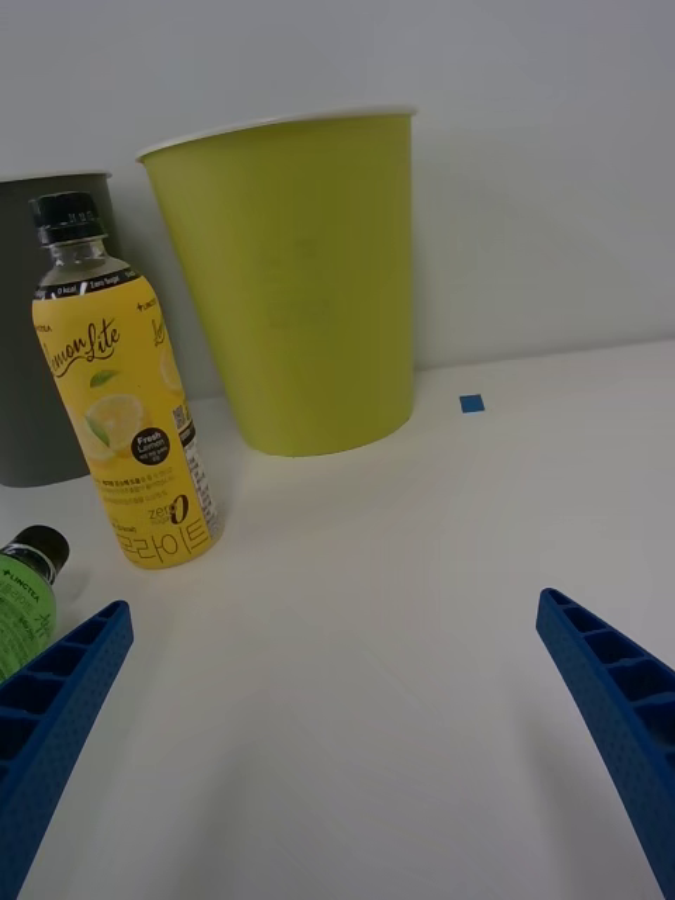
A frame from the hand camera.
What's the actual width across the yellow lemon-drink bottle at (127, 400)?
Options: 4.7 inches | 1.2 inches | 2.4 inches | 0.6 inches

2.4 inches

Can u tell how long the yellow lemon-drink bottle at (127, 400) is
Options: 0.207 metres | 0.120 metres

0.207 metres

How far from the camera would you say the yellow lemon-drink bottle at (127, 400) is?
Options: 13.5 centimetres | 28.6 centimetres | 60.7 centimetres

28.6 centimetres

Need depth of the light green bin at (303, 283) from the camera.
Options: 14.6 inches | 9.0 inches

14.6 inches

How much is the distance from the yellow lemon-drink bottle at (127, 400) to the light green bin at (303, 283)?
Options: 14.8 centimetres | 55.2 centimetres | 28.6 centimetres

14.8 centimetres

